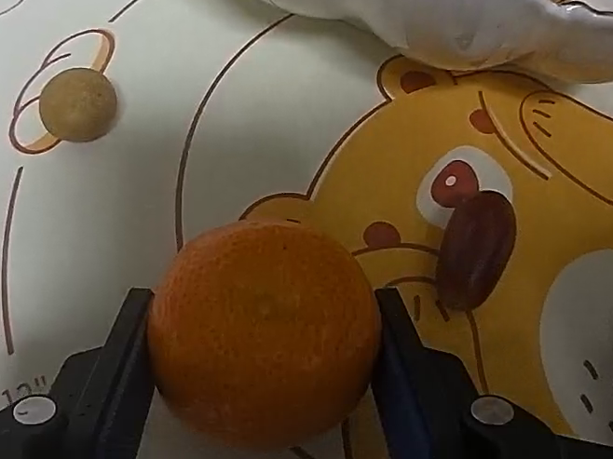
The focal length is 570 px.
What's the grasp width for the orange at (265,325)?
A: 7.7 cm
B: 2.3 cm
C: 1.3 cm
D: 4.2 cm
D: 4.2 cm
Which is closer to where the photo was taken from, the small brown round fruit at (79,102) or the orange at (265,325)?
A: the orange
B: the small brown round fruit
A: the orange
